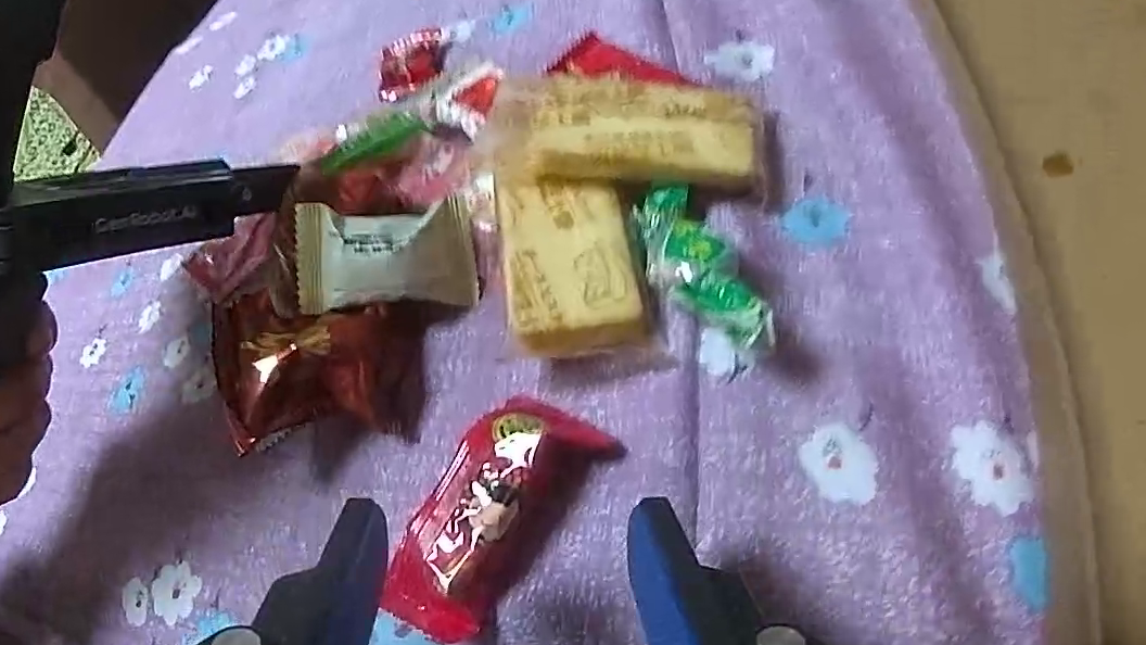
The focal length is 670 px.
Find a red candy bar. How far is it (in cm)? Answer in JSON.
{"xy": [467, 548], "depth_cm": 14.8}
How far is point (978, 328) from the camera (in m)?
0.13
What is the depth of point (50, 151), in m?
1.81
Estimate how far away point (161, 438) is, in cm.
24.3
